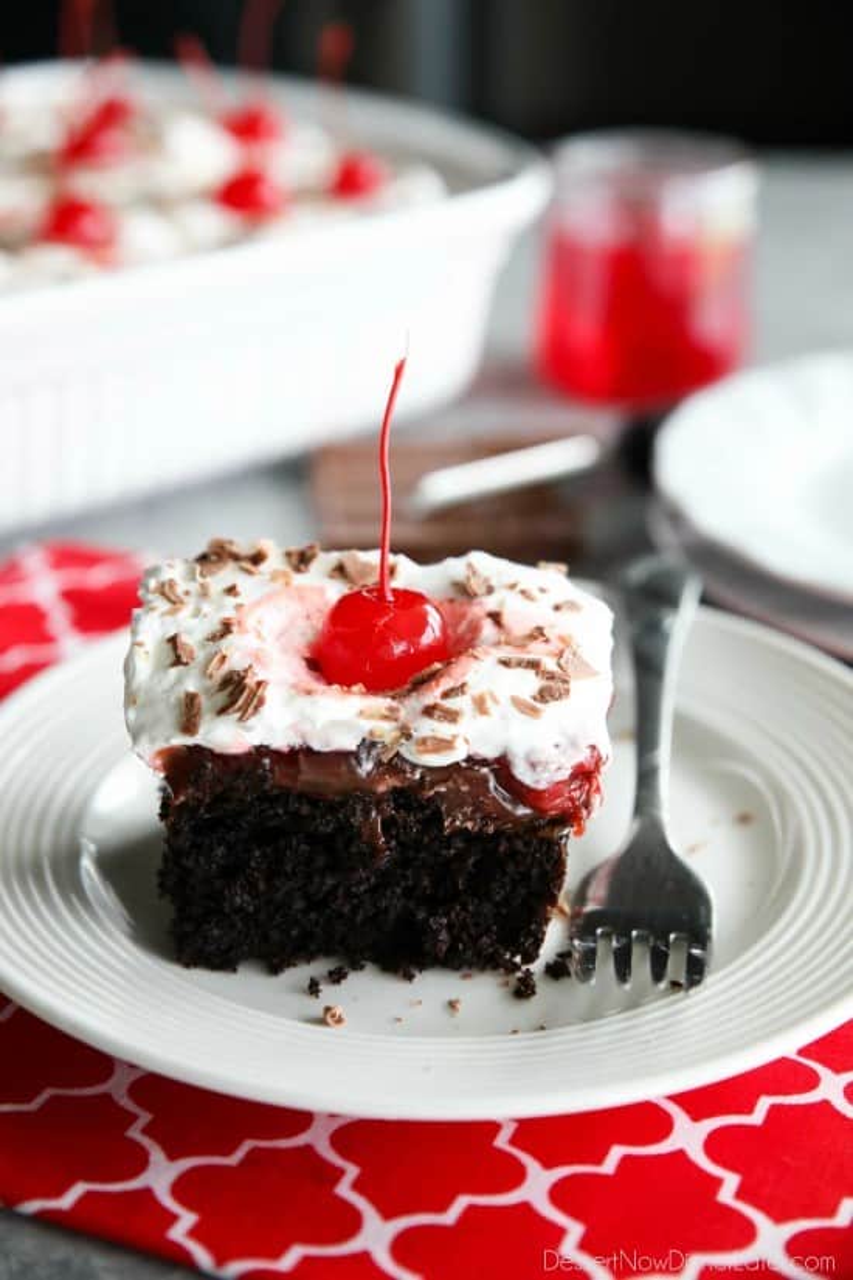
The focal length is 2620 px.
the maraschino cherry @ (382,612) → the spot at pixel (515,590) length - 30 mm
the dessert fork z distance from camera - 452 mm
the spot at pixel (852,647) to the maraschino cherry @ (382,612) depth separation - 108 mm
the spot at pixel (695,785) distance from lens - 485 mm
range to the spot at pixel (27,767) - 474 mm
